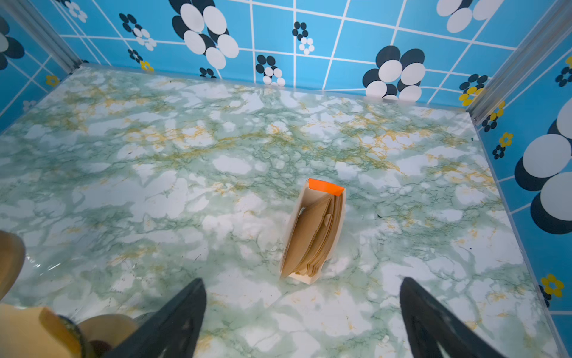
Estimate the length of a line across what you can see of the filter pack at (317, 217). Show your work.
Physical span ~ 15.9 cm
Endpoints: (303, 282), (325, 181)
Span in pixels = sqrt((325 - 303)**2 + (282 - 181)**2) = 103 px
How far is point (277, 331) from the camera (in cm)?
28.5
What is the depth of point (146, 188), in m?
0.40
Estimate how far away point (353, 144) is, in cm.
45.8
